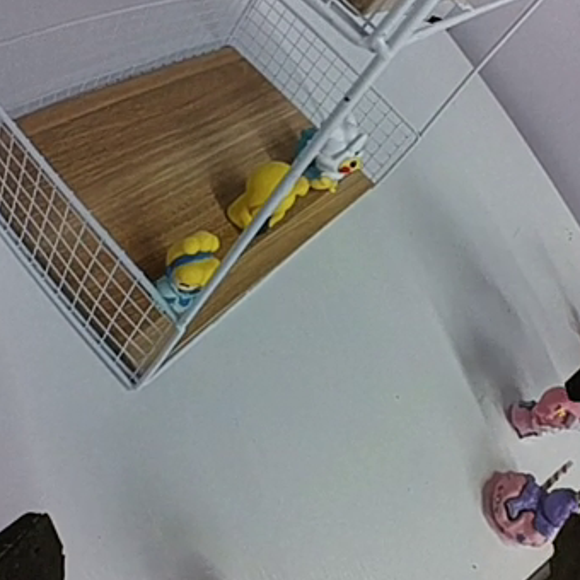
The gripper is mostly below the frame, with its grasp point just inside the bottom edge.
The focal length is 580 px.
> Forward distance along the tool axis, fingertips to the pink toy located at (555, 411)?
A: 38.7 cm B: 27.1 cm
B: 27.1 cm
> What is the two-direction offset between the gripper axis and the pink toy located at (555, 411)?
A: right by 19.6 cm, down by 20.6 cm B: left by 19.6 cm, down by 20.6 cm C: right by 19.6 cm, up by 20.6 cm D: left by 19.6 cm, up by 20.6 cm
A: right by 19.6 cm, down by 20.6 cm
